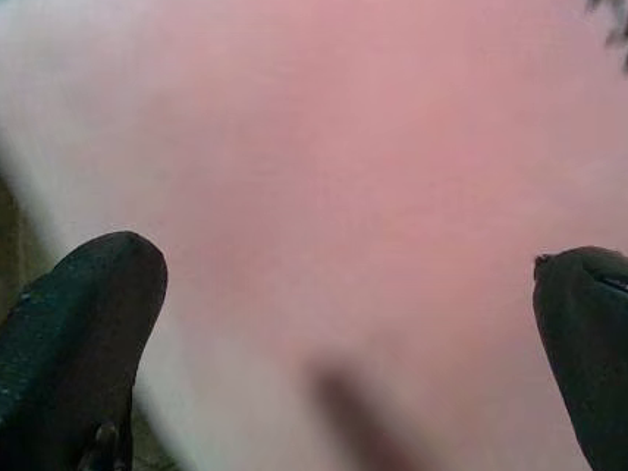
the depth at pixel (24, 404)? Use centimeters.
6.1 cm.
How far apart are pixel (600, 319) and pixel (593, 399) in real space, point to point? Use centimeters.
1.2 cm.
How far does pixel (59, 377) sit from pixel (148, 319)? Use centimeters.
3.3 cm.
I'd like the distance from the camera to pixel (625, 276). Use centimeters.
8.1 cm.
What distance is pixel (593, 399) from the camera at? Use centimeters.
8.7 cm.
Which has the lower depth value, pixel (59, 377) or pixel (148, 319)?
Pixel (59, 377).
